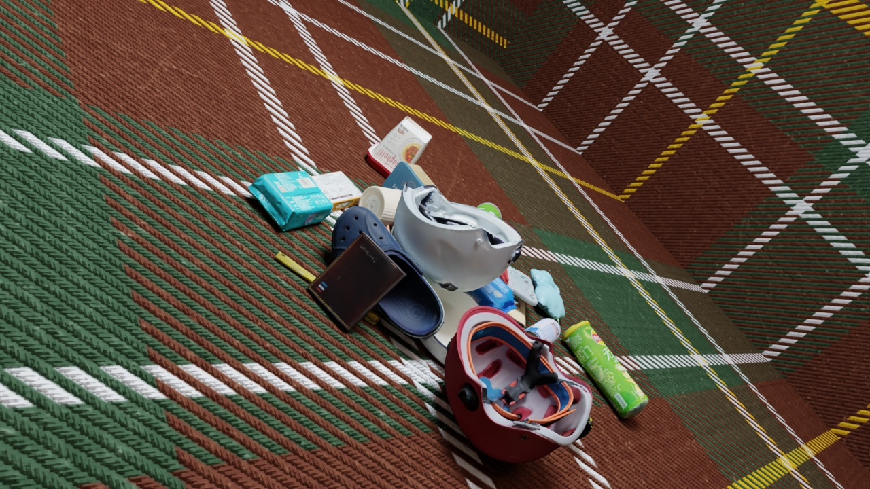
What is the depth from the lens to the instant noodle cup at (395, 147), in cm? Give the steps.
Edge pixels: (375, 169), (423, 128)
Physical span across the view ≈ 14.7 cm
Span in pixels = √((423 − 375)² + (169 − 128)²) = 63 px
Focal length ≈ 620 px
Depth = focal length × physical span / span in pixels = 620 × 14.7 / 63 = 144.7 cm
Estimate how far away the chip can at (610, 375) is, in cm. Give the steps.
Edge pixels: (571, 326), (638, 413)
Physical span across the view ≈ 23.8 cm
Span in pixels = √((638 − 571)² + (413 − 326)²) = 110 px
Depth = focal length × physical span / span in pixels = 620 × 23.8 / 110 = 134.1 cm
